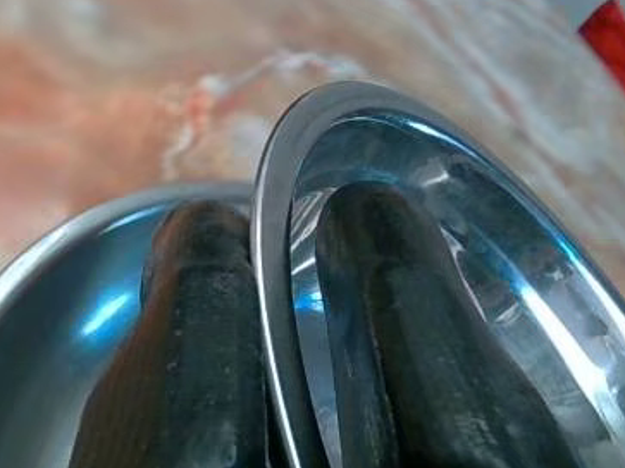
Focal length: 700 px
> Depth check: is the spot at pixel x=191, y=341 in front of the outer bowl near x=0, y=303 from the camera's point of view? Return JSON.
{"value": true}
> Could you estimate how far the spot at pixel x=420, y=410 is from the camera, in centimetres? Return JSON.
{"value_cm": 6.3}
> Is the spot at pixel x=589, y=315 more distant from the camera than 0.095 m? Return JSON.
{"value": true}
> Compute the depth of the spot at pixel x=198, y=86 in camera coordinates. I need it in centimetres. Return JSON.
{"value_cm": 26.7}
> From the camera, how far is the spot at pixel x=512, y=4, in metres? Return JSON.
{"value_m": 0.589}
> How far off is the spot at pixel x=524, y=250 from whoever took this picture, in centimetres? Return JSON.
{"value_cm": 19.2}
